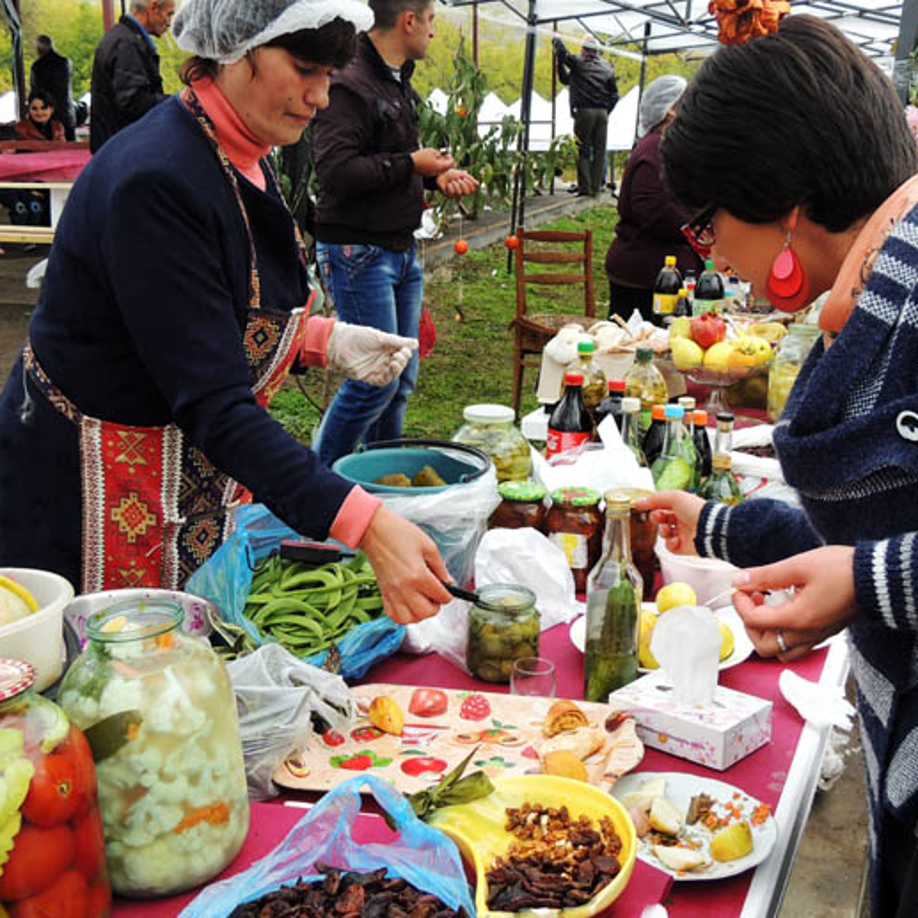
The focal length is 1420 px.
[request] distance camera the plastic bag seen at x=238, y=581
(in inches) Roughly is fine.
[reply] 66 inches
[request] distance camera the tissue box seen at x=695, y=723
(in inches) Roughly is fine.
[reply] 59 inches
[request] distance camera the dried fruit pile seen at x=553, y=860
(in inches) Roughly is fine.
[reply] 50 inches
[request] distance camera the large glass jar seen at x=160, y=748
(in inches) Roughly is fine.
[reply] 45 inches
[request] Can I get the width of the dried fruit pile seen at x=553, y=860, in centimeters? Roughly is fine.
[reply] 12 centimeters
